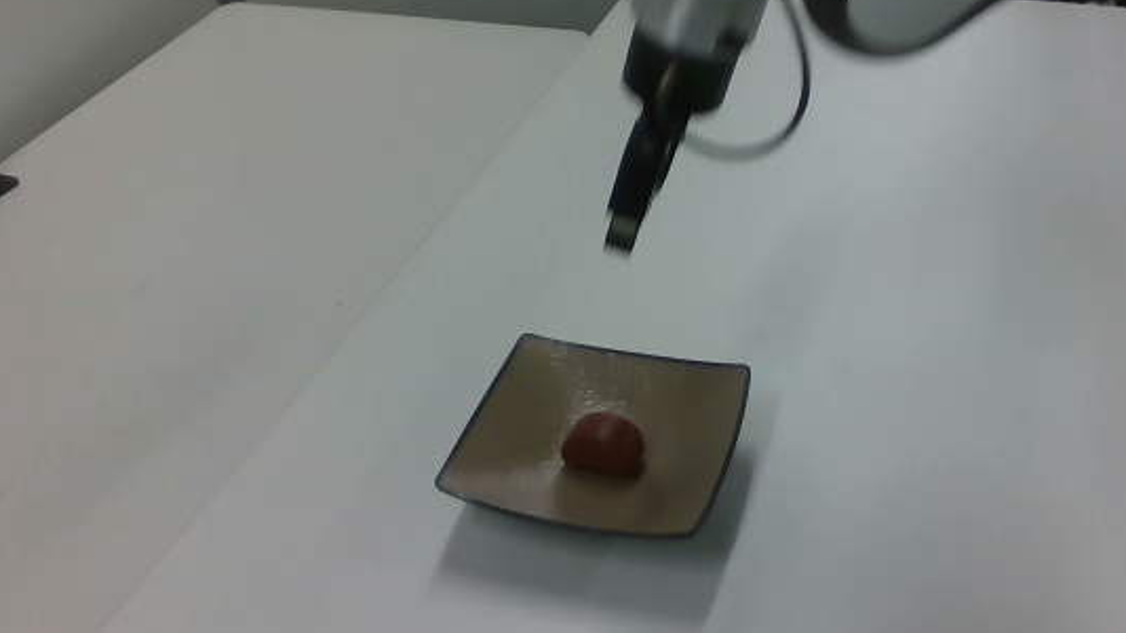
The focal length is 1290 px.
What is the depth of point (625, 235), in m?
0.927
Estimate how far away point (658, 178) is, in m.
0.909
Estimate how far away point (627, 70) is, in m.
0.890
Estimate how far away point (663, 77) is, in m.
0.866
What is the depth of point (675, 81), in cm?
86.5
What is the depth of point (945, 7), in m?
0.729
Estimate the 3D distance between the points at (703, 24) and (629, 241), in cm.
17.7
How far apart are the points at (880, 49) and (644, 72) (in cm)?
17.4
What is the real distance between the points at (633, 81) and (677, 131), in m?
0.051
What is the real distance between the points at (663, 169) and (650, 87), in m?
0.063
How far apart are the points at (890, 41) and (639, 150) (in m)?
0.192
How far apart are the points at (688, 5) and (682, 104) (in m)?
0.076
